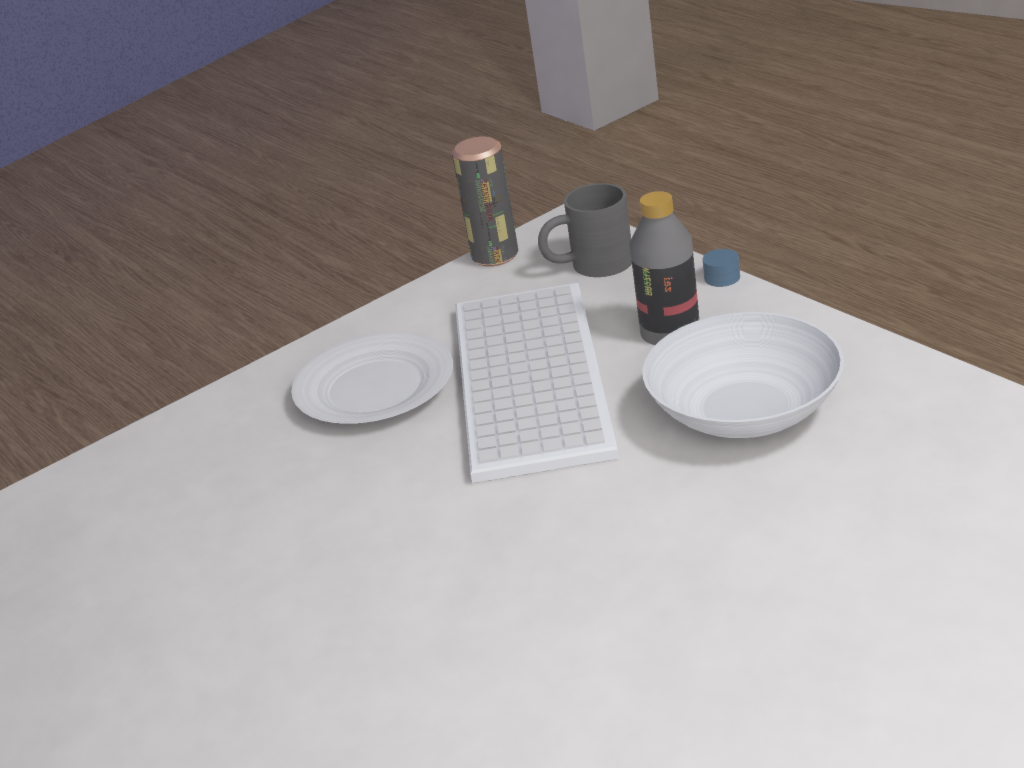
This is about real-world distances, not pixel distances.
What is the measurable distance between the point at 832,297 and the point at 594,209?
1.621m

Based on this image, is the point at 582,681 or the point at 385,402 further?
the point at 385,402

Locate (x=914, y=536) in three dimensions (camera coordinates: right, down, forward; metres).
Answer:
(0.314, 0.119, 1.177)

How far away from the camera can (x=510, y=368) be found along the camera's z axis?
1438 mm

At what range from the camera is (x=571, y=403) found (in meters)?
1.372

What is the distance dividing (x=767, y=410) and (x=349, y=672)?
0.447m

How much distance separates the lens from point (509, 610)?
1.176 metres

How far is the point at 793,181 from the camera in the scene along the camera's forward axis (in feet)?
11.796

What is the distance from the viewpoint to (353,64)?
4702 mm

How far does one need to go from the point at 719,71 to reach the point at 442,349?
9.617ft

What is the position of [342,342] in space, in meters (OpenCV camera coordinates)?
(-0.172, -0.042, 1.528)

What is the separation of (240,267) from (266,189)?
430mm

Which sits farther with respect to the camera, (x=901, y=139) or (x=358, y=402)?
(x=901, y=139)

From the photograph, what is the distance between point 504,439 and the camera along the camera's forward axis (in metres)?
1.341

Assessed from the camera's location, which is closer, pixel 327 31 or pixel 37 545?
pixel 37 545

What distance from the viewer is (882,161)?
3.613m

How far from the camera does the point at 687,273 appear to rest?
1.426 metres
